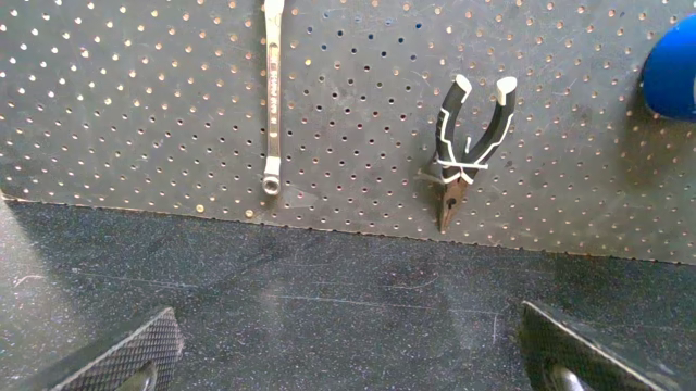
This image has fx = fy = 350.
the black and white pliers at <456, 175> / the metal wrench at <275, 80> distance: 180 mm.
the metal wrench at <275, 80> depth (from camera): 304 mm.
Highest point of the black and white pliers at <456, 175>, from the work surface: 175 mm.
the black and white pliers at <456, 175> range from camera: 317 mm.
